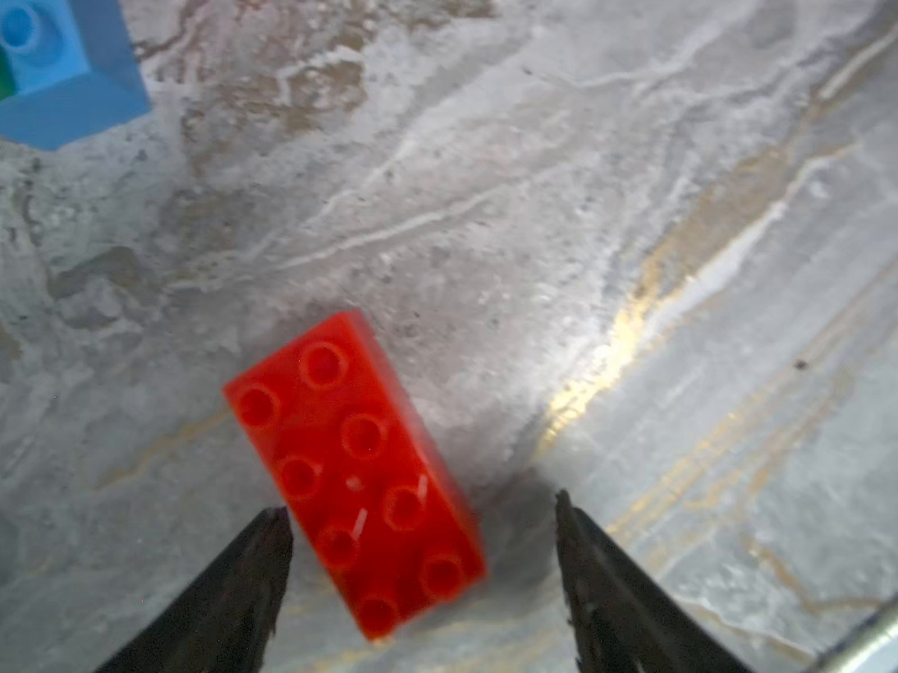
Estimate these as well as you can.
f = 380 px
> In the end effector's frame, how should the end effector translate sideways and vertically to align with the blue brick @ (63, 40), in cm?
The sideways and vertical offset from the gripper's axis to the blue brick @ (63, 40) is 7.6 centimeters left and 10.1 centimeters up.
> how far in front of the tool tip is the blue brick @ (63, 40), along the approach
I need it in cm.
Depth-wise, along the approach, the blue brick @ (63, 40) lies in front of the fingers by 3.3 centimeters.
